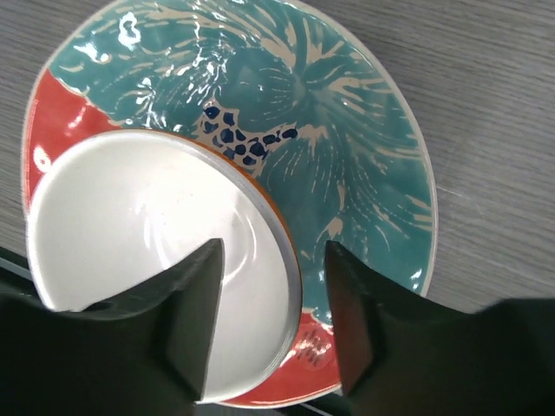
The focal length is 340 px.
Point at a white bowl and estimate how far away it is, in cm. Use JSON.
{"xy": [132, 199], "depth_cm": 15.8}
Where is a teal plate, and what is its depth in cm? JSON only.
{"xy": [261, 80], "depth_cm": 15.1}
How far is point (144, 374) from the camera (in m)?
0.065
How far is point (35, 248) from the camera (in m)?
0.139
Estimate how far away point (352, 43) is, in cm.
12.7
